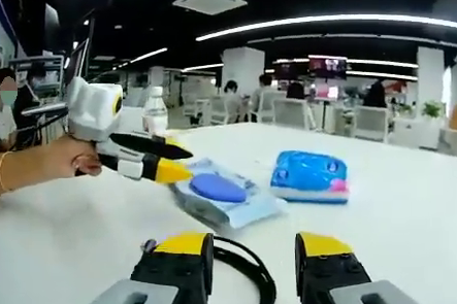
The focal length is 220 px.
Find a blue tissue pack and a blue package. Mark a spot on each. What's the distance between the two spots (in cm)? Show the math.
Blue tissue pack: pixel (233, 213), depth ≈ 24.8 cm
Blue package: pixel (304, 177), depth ≈ 33.6 cm
Offset across the image ≈ 10.9 cm
Depth offset = 33.6 - 24.8 = 8.8 cm
Straight-line distance = √(offset across the image² + depth offset²) = √(10.9² + 8.8²) = 14.0 cm
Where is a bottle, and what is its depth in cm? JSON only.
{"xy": [155, 112], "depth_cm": 44.1}
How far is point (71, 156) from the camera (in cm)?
21.6
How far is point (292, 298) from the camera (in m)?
0.151
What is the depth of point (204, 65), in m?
5.235
